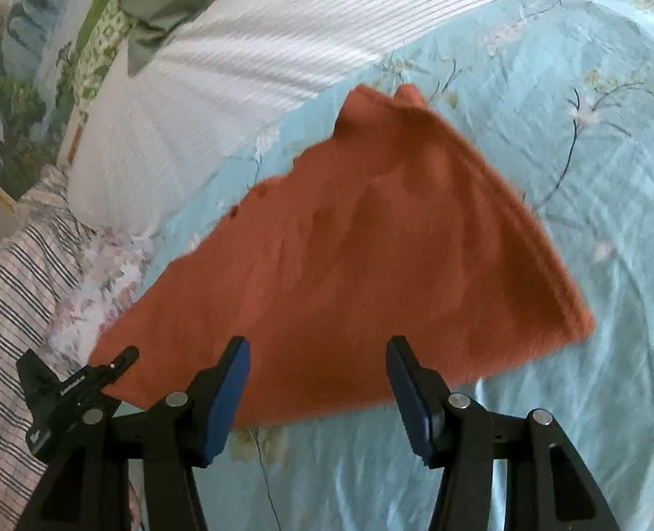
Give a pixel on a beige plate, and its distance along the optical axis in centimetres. Not in this picture
Give the 3D distance separating point (397, 462) and the orange garment @ (369, 266). 12.2 cm
Looking at this photo, is point (388, 184) farther from the camera than point (92, 153)? Answer yes or no. No
Between point (139, 132) and point (257, 121), what's the distance? 25.6 cm
